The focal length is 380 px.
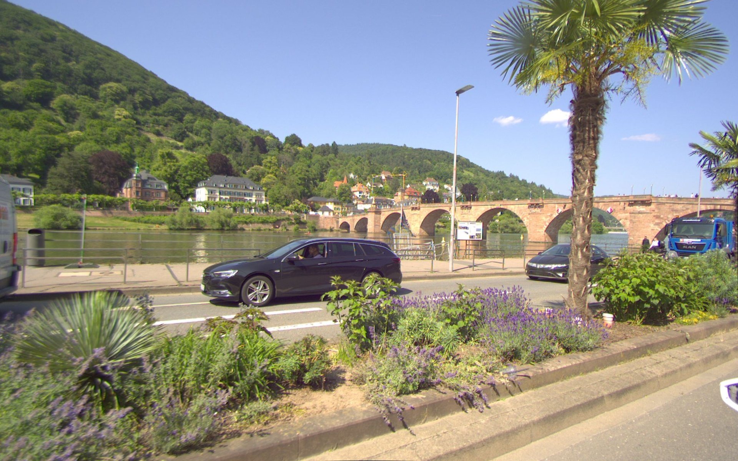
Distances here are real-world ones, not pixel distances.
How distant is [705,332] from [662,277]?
1.04 meters

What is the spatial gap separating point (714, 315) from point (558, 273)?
26.6 feet

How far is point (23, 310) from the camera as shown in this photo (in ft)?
22.5

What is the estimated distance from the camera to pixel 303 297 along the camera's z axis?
9.06 m

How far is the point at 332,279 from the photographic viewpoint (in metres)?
4.02

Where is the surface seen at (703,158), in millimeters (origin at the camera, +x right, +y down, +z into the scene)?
(8012, -1730, 9139)

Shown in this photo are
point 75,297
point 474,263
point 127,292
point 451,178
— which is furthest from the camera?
point 474,263

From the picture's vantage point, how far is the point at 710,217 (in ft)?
70.6

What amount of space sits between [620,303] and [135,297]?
9434mm

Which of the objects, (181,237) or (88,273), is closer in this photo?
(88,273)

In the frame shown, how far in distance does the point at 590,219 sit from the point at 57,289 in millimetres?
10550

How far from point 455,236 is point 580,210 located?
643 inches

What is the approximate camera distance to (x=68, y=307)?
7255mm

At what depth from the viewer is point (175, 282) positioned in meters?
9.91

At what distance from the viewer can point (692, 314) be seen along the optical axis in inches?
235

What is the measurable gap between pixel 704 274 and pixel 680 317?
1973 mm

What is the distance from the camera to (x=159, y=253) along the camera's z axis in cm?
1342

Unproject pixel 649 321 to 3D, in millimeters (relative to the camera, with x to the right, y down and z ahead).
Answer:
(4132, 1259, 5635)

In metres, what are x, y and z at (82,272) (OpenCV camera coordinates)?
(-8.02, 1.04, 10.48)

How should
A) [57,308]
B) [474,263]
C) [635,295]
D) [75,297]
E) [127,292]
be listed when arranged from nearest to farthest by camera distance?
[635,295] < [57,308] < [75,297] < [127,292] < [474,263]

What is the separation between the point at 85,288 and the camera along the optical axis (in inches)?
344

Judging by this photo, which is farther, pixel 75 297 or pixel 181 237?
pixel 181 237

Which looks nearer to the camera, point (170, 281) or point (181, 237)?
point (170, 281)
